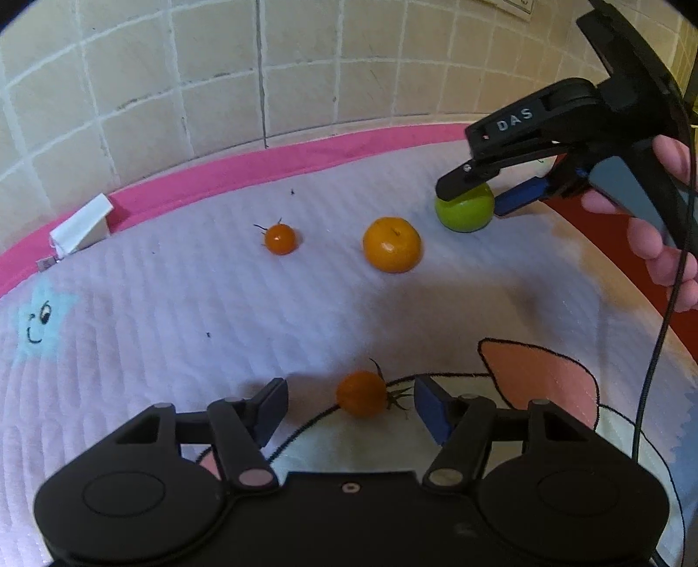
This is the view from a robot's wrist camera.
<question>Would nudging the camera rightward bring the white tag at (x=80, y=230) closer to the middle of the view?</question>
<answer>No.</answer>
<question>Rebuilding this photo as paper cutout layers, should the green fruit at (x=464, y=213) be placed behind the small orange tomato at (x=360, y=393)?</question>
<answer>Yes.</answer>
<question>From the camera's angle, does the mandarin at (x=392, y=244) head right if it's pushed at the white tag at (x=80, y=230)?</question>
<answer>No.</answer>
